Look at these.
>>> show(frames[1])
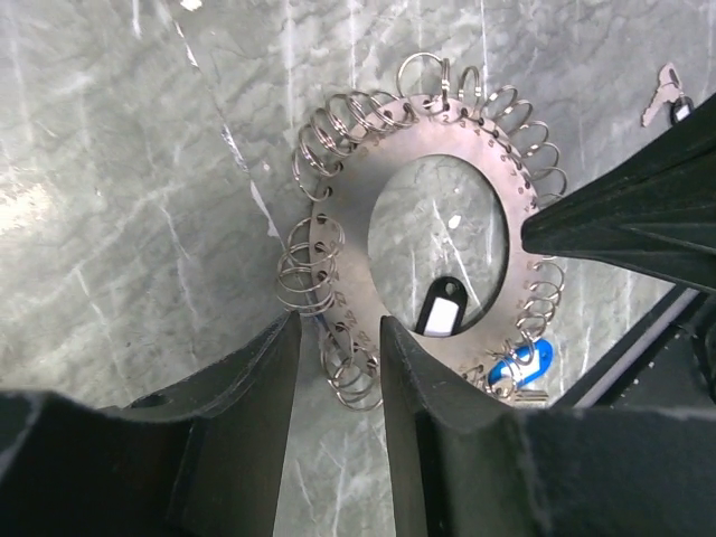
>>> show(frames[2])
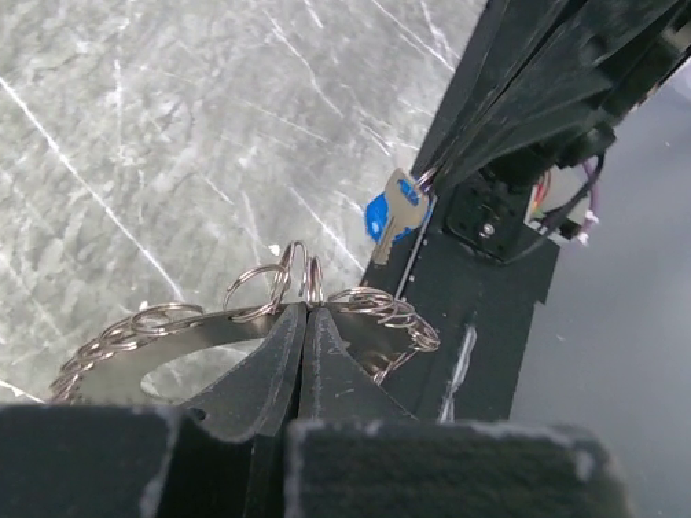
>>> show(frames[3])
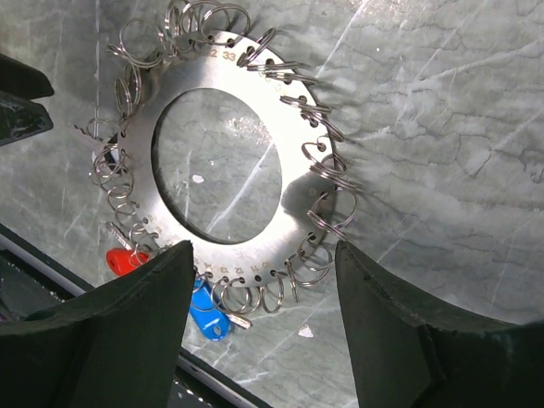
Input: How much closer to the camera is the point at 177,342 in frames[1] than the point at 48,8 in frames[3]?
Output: 6.7 centimetres.
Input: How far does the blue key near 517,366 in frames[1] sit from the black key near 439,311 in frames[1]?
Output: 6.7 centimetres.
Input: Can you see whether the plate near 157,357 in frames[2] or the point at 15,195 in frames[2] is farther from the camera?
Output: The point at 15,195 in frames[2].
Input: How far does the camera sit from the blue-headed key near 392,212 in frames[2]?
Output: 23.7 centimetres.
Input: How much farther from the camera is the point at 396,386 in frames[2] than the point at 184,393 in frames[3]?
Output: 13.0 centimetres.
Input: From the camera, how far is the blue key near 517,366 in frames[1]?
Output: 24.3 centimetres.
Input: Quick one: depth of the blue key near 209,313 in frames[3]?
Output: 23.1 centimetres.
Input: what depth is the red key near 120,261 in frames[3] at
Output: 26.3 centimetres.
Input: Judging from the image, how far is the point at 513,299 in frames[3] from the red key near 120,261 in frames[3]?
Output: 23.8 centimetres.
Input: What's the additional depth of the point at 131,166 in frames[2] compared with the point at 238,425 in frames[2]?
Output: 33.9 centimetres.
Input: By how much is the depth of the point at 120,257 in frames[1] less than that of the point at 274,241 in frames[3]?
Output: 4.7 centimetres.
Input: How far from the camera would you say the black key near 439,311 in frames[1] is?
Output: 21.2 centimetres.
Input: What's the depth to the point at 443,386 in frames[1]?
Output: 8.7 centimetres.
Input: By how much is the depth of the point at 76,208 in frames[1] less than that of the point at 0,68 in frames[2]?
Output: 26.5 centimetres.
